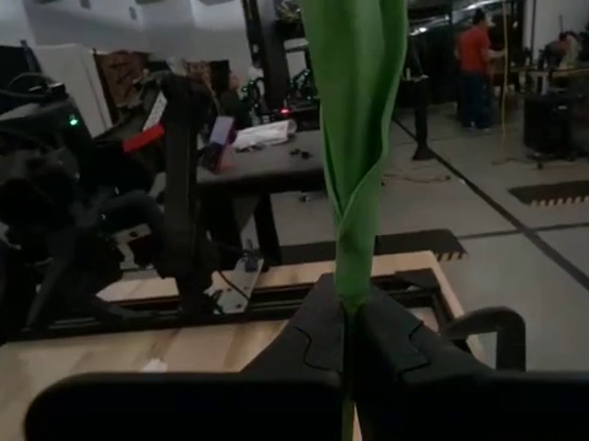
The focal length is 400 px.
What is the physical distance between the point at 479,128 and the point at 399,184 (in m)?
2.028

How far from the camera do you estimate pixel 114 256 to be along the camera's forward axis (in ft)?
1.079

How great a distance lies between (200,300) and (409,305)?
1.044 feet

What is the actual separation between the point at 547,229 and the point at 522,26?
10.415 feet

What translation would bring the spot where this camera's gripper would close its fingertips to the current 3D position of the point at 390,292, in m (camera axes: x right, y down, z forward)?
(0.132, 0.090, 0.485)

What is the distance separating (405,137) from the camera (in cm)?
533.8

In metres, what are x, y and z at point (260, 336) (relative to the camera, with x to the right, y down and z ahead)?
(-0.048, 0.167, 0.571)

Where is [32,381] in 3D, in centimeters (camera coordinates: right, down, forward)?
(-36.5, 22.5, 55.6)

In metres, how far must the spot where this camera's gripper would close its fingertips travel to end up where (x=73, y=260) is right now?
0.267

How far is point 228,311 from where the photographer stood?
60.8 cm

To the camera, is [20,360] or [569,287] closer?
[20,360]

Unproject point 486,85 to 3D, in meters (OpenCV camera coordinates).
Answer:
(2.418, -1.705, 4.883)

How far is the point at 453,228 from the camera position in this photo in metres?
2.744

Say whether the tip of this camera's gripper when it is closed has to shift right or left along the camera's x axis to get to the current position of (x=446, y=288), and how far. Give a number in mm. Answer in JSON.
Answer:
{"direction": "right", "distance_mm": 212}

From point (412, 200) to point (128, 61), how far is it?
3.408 metres

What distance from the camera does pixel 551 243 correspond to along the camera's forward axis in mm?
2326

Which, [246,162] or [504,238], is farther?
[504,238]

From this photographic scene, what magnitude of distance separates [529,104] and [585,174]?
109.8 centimetres

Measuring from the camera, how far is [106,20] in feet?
15.651

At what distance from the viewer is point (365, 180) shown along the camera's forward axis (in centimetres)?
8.4

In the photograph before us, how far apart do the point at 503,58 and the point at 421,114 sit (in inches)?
45.17

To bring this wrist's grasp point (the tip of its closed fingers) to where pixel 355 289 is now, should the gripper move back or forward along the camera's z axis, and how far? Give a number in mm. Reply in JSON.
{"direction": "back", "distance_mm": 20}

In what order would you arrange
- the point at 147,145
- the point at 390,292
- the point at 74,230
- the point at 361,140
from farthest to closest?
the point at 390,292 → the point at 147,145 → the point at 74,230 → the point at 361,140

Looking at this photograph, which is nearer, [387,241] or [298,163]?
[298,163]

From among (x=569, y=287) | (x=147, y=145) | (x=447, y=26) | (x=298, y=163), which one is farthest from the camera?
(x=447, y=26)

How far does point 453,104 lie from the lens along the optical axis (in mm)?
5423

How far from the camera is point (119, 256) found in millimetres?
335
